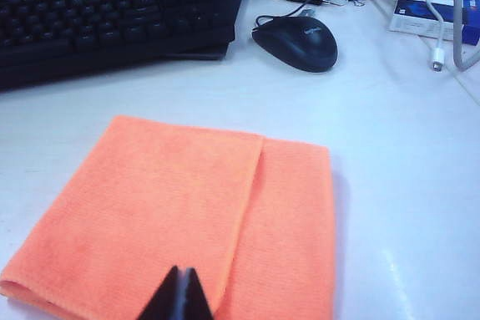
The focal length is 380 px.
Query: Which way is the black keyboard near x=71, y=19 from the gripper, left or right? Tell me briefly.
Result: The black keyboard? left.
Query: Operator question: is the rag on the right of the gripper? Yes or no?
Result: no
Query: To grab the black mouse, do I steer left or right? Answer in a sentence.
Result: I'd say right.
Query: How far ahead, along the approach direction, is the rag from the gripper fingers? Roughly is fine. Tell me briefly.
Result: Looks like 111 mm.
